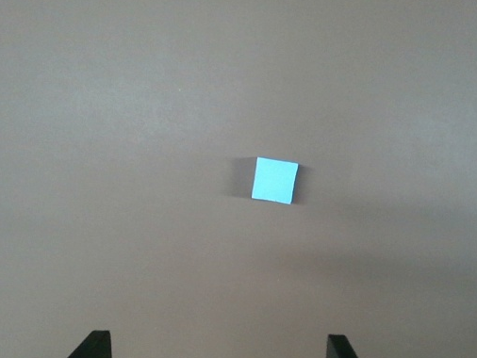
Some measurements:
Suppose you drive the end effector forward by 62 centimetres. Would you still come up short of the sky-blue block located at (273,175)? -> no
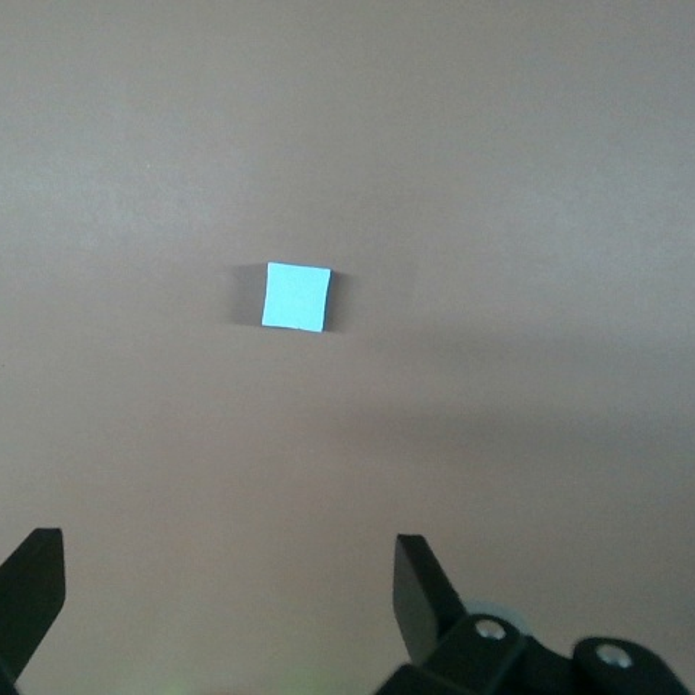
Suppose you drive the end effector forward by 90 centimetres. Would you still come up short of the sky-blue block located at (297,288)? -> no
